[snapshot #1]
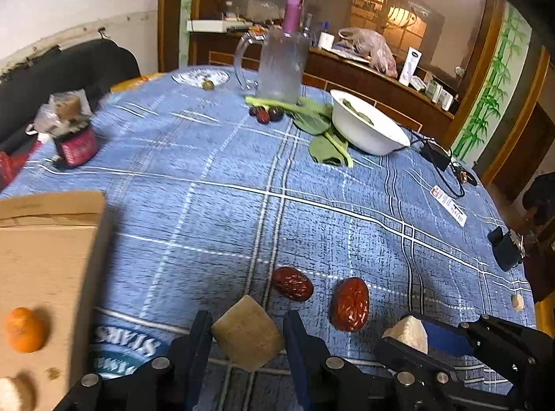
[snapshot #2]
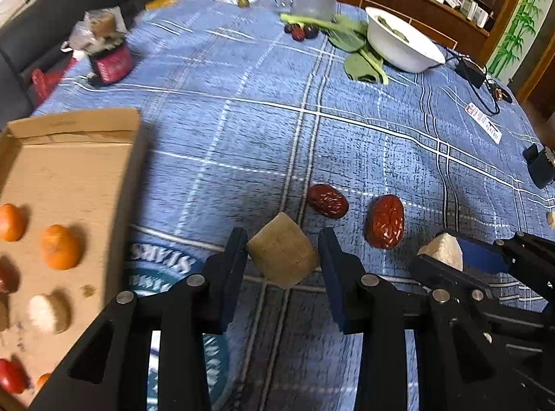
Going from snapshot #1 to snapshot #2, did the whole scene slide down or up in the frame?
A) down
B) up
B
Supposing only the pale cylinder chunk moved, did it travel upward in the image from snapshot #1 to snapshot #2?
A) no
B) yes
B
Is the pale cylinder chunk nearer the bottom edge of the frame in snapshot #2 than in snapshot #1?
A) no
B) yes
A
